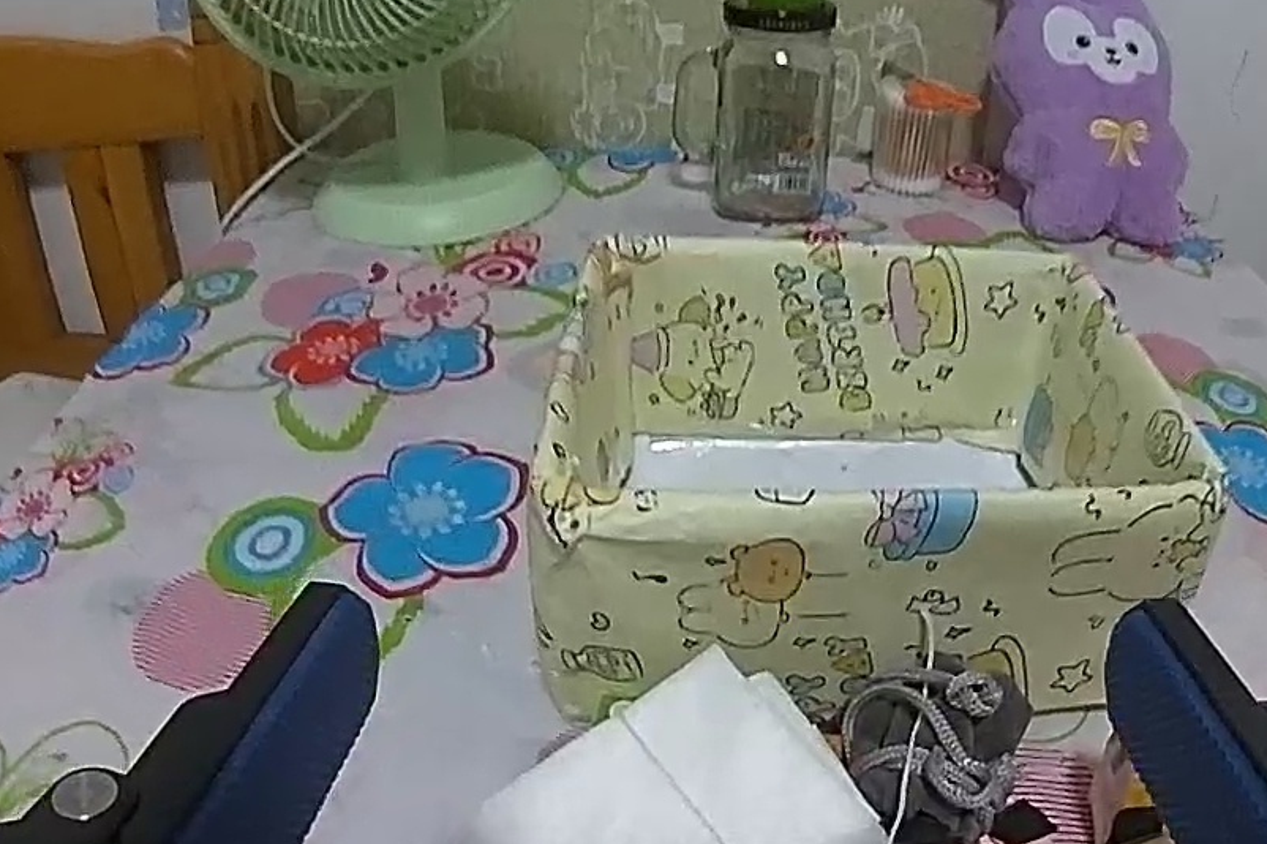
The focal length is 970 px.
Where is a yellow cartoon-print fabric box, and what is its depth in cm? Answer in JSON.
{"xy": [866, 563], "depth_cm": 24.8}
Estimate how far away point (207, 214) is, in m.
0.75
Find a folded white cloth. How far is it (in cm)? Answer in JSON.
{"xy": [681, 836], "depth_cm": 20.5}
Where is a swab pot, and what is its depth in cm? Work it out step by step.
Location: (918, 135)
Edge pixels: (872, 124), (962, 152)
Size in the image = √((962 − 872)² + (152 − 124)²) = 94 px
True size ≈ 6.8 cm
Depth = focal length × true size ÷ size in the image = 970 × 6.8 ÷ 94 = 70.2 cm
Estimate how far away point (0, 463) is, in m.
0.48
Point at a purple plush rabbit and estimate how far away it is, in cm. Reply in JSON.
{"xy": [1087, 105], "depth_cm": 62.0}
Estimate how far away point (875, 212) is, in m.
0.66
